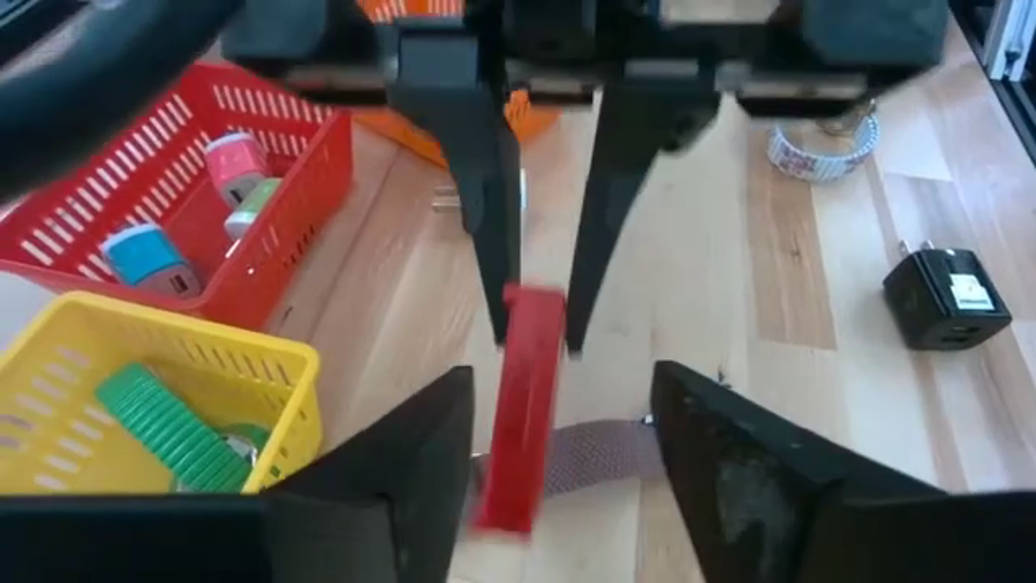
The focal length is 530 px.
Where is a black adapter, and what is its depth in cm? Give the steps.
Location: (944, 300)
Edge pixels: (915, 252), (968, 347)
Apparent span = sqrt((968 - 915)^2 + (347 - 252)^2) = 109 px
True span: about 4.9 cm
Distance from the camera = focal length * true span / apparent span = 530 * 4.9 / 109 = 23.8 cm
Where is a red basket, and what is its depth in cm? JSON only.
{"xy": [141, 183], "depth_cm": 28.0}
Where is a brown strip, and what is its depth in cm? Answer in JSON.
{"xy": [793, 302], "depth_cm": 26.8}
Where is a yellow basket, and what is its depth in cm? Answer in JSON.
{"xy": [238, 373], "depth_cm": 20.5}
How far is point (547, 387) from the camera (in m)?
0.13
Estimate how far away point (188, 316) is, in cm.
19.6
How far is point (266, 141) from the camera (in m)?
0.32
